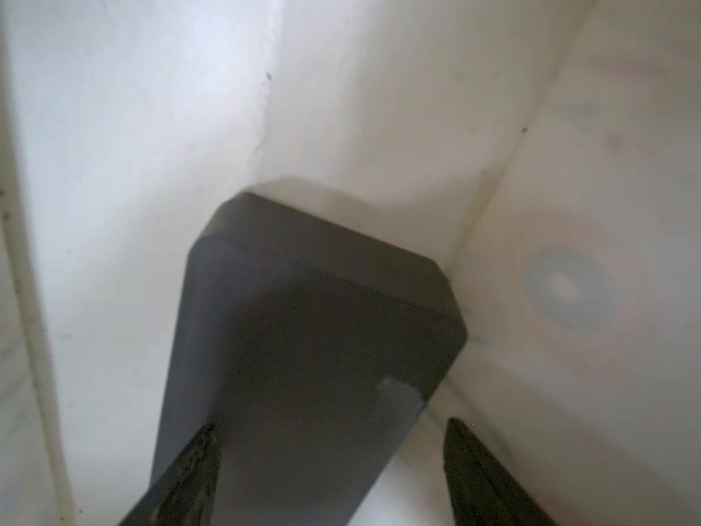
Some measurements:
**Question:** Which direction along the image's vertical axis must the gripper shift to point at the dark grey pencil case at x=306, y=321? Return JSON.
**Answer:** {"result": "up"}

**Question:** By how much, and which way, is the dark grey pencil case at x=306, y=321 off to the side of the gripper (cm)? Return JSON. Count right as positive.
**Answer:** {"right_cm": -0.5}

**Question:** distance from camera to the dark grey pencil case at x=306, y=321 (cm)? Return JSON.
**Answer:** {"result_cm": 8.4}

